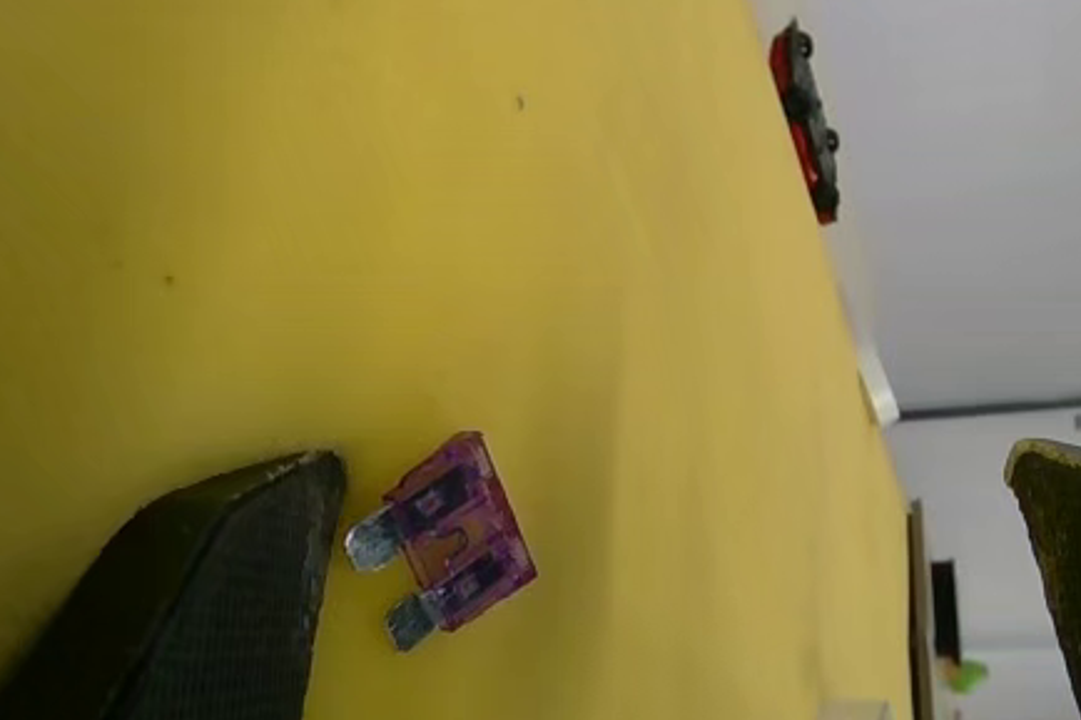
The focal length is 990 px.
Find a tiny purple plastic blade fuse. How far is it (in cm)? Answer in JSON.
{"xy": [447, 539], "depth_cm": 10.6}
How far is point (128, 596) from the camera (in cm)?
6.4
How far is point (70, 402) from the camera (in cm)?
7.7
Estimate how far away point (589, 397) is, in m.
0.172
